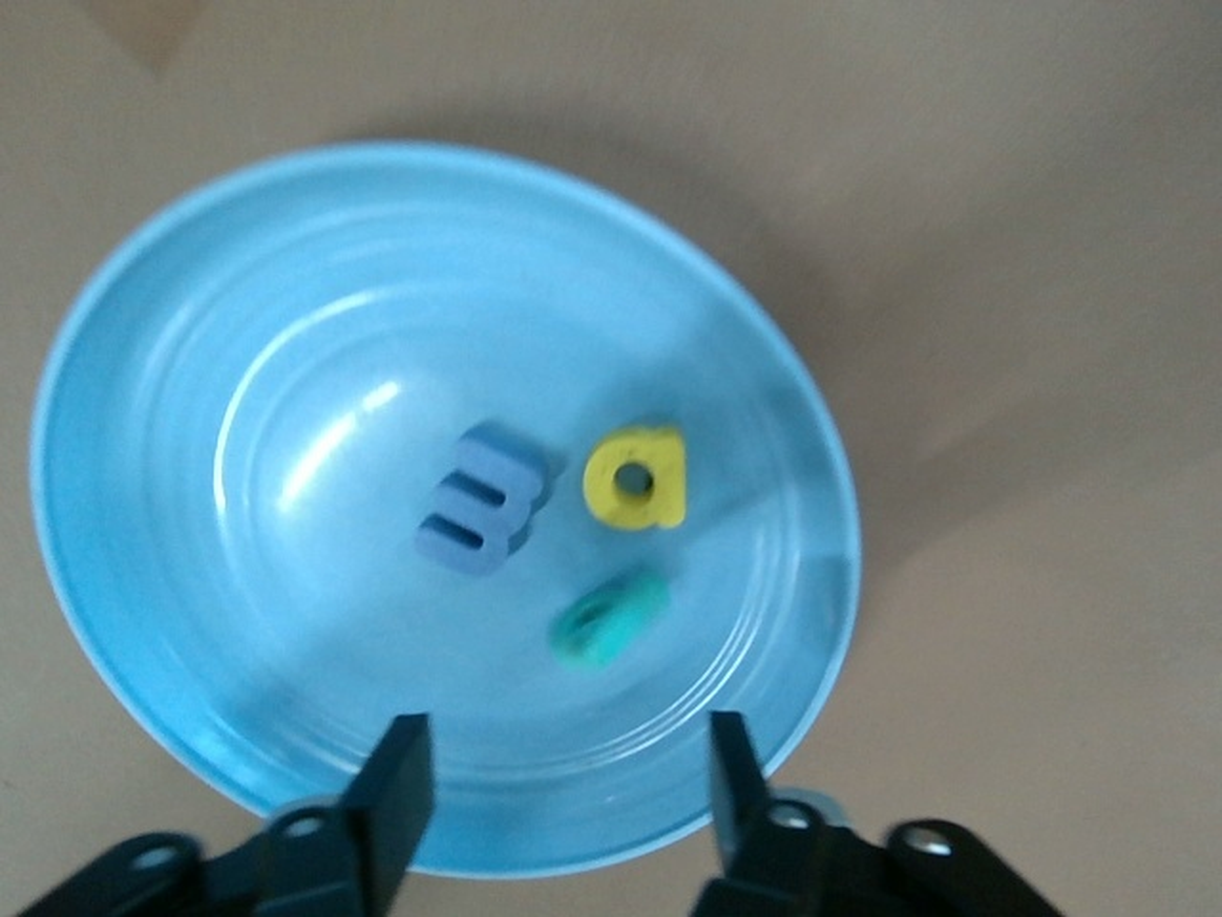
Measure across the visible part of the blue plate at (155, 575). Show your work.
Actual span ≈ 19.3 cm
Edges: (46, 363), (847, 653)
Span in pixels = sqrt((847 - 46)^2 + (653 - 363)^2) = 852 px
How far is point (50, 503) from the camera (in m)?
0.18
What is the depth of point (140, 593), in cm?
19.3
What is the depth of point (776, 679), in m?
0.19
